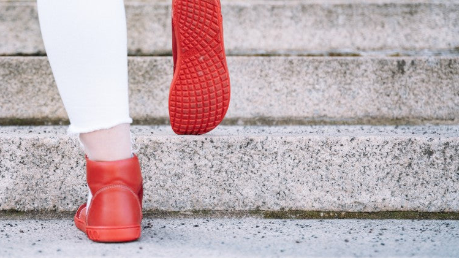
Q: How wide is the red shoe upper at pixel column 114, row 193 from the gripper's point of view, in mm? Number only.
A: 94
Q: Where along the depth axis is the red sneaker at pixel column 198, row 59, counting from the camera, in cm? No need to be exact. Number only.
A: 111
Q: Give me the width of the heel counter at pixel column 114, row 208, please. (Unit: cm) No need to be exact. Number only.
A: 8
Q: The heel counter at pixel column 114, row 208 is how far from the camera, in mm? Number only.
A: 1041
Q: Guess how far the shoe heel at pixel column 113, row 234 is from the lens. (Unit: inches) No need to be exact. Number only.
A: 42
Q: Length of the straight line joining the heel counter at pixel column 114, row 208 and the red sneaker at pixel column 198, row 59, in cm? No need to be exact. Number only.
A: 26
